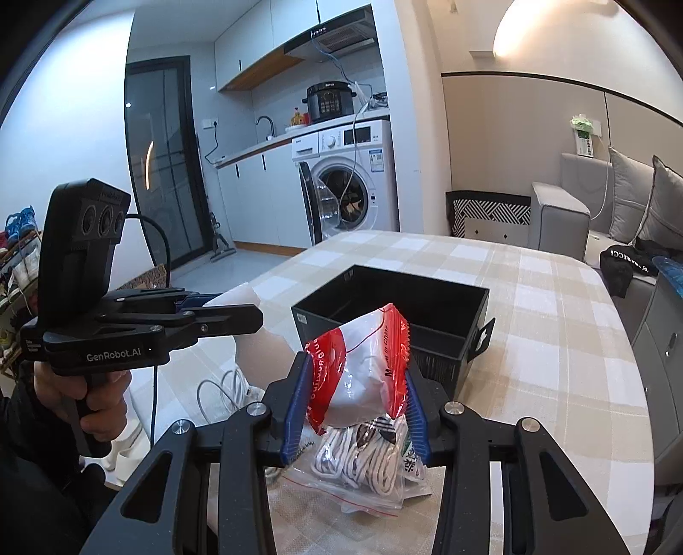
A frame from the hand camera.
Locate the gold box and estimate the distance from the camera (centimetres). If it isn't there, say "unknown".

unknown

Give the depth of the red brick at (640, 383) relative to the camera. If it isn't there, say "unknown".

unknown

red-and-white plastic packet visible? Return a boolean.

true

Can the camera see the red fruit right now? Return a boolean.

false

